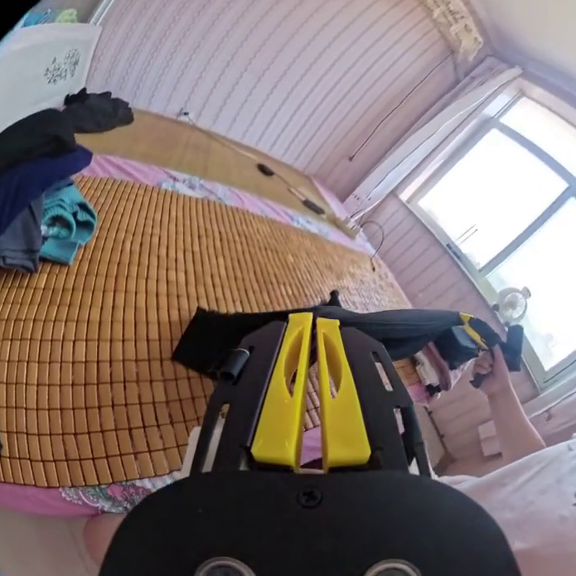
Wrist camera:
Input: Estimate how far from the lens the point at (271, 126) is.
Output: About 156.3 centimetres from the camera.
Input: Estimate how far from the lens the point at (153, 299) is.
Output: About 44.1 centimetres from the camera.
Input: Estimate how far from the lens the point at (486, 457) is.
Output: About 91.9 centimetres from the camera.
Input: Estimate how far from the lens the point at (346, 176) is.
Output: About 199.9 centimetres from the camera.
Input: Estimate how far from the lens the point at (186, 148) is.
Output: About 100.0 centimetres from the camera.
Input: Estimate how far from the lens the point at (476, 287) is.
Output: About 136.3 centimetres from the camera.
